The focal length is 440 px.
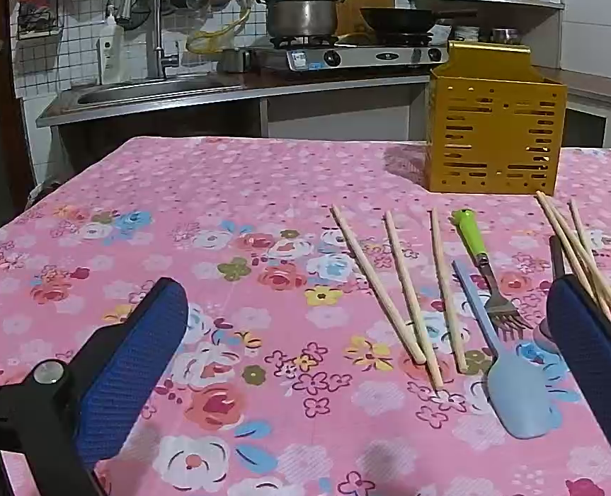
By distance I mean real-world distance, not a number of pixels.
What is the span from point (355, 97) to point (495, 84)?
0.970 meters

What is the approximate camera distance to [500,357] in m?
0.238

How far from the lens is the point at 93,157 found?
3.633 feet

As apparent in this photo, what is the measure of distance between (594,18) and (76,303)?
210.6cm

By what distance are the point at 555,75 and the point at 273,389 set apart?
173.3 cm

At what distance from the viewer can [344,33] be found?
1704 millimetres

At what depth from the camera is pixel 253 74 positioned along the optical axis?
1415mm

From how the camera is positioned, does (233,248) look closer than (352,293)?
No

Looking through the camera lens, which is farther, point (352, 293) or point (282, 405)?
point (352, 293)

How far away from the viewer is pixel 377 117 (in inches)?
55.06

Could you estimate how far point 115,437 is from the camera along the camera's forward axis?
8.0 centimetres

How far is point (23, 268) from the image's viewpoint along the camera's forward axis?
0.327m

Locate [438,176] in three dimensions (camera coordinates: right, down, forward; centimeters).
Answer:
(14.7, -7.8, 46.5)

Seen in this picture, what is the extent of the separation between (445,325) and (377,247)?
112mm

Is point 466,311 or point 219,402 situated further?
point 466,311

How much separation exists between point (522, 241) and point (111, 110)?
3.218 ft

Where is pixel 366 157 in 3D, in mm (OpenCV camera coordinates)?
(82, -122, 578)

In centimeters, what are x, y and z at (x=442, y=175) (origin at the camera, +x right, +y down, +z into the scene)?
(15.1, -7.9, 46.4)

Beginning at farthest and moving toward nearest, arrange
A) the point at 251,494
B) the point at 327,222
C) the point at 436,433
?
the point at 327,222, the point at 436,433, the point at 251,494

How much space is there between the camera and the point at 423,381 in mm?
233

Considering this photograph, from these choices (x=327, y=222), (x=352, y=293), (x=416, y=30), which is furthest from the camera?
(x=416, y=30)

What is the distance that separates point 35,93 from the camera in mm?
1349

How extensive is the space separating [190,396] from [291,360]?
2.49 inches
